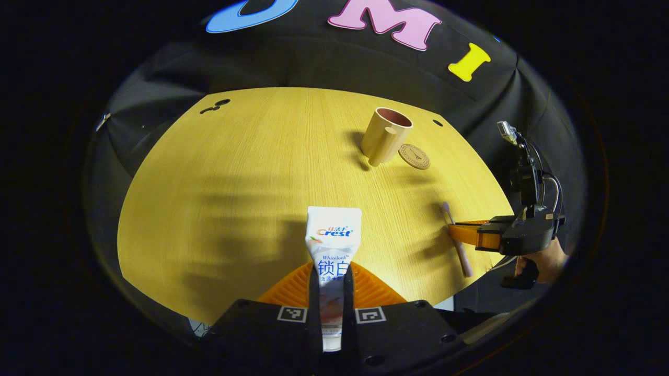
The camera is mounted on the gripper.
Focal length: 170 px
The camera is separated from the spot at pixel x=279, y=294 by 8.3 centimetres.
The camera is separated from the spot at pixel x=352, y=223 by 13.7 centimetres.
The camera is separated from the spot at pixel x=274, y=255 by 19.3 centimetres.
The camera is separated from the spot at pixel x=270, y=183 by 25.3 centimetres.
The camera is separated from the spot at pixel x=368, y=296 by 8.4 centimetres.
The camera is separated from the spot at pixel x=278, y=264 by 18.8 centimetres.
